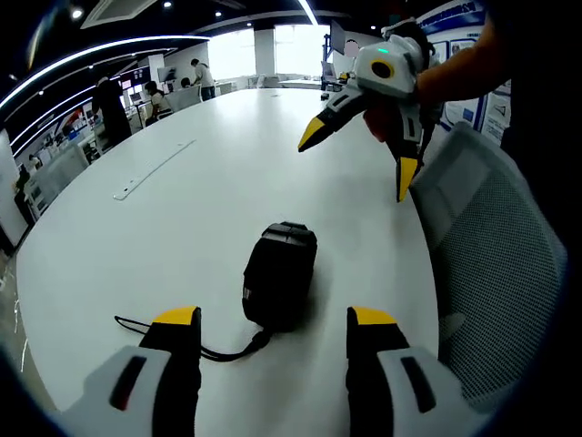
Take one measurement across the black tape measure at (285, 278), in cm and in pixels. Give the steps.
Physical size: about 4.4 cm
Edge pixels: (245, 270), (310, 283)
Size in the image = sqrt((310 - 245)^2 + (283 - 270)^2) = 66 px
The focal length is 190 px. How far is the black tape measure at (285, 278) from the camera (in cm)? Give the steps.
Depth = focal length * physical size / size in the image = 190 * 4.4 / 66 = 12.7 cm
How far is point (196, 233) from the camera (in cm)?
24.5
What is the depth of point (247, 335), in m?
0.155
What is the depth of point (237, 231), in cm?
24.7
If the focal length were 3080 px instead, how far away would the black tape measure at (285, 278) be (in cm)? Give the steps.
Depth = focal length * physical size / size in the image = 3080 * 4.4 / 66 = 205.3 cm
